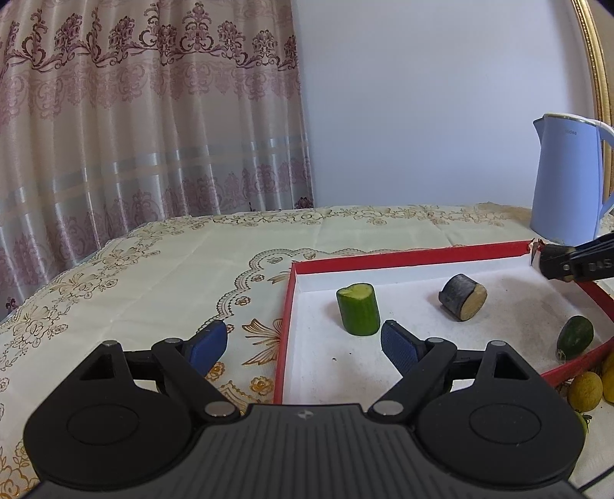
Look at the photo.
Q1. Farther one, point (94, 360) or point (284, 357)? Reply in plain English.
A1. Point (284, 357), it's more distant.

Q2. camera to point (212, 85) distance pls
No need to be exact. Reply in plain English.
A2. Roughly 0.82 metres from the viewpoint.

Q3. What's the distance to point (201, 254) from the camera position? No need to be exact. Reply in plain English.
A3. I'd say 0.44 metres.

